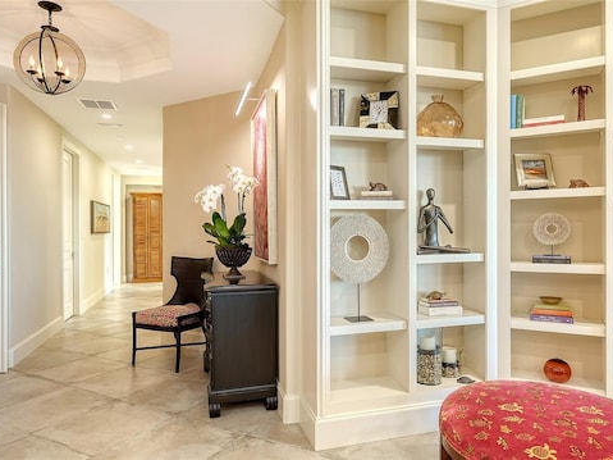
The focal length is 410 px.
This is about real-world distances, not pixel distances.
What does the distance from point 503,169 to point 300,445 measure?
205cm

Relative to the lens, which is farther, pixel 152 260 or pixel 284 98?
pixel 152 260

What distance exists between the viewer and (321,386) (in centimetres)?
228

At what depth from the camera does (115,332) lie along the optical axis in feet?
16.5

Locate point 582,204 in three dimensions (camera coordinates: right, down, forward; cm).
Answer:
(174, -16, 254)

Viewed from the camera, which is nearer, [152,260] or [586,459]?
[586,459]

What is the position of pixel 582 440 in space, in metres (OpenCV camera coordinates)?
(0.89, 0.67, 1.29)

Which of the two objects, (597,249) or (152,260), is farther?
(152,260)

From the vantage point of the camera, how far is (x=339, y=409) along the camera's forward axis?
91.3 inches

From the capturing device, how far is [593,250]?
251 centimetres

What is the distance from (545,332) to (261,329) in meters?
1.87

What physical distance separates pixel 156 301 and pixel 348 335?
5.56 m

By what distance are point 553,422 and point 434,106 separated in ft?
6.19

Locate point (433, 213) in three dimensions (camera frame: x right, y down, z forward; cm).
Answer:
(80, -10, 254)

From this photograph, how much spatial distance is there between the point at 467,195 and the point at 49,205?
4546 millimetres

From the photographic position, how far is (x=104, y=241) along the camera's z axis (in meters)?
7.77

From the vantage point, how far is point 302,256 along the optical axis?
101 inches

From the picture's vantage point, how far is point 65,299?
5695 millimetres

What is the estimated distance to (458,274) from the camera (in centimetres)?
277

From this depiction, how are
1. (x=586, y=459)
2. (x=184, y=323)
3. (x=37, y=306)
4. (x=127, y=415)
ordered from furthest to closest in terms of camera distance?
(x=37, y=306)
(x=184, y=323)
(x=127, y=415)
(x=586, y=459)

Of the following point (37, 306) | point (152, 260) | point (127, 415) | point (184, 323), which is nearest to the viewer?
point (127, 415)

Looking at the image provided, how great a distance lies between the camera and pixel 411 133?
239cm

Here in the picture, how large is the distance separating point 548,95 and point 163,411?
10.9ft
